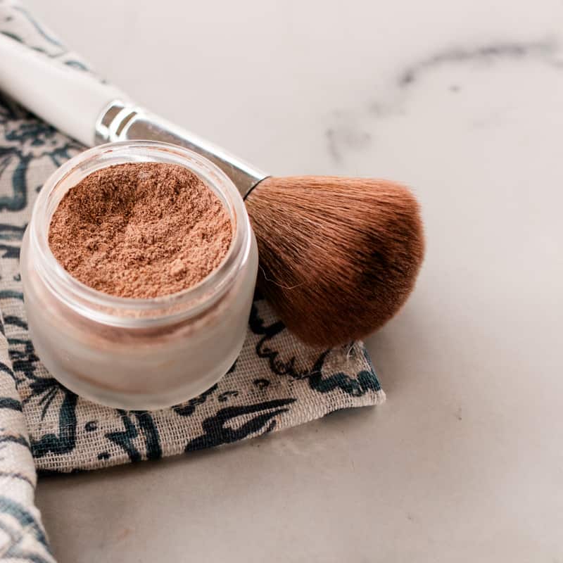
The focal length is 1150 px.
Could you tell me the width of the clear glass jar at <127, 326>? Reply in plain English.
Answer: Around 58 mm across.
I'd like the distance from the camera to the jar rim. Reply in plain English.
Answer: The depth is 278 mm.
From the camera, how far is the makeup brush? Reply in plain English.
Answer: It's roughly 310 mm from the lens.
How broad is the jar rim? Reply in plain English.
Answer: Roughly 56 mm.
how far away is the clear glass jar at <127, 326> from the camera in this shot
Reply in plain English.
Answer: It's 279 mm away.
